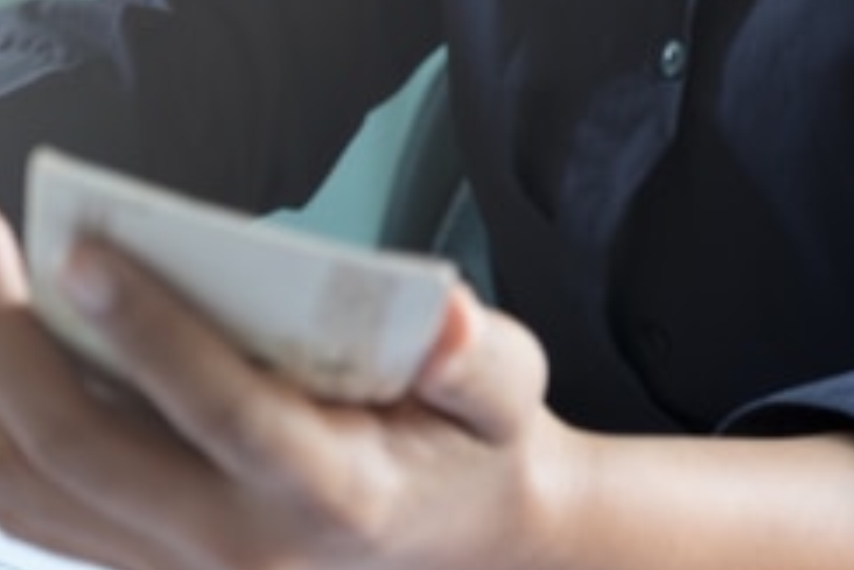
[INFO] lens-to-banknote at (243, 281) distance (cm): 91.0
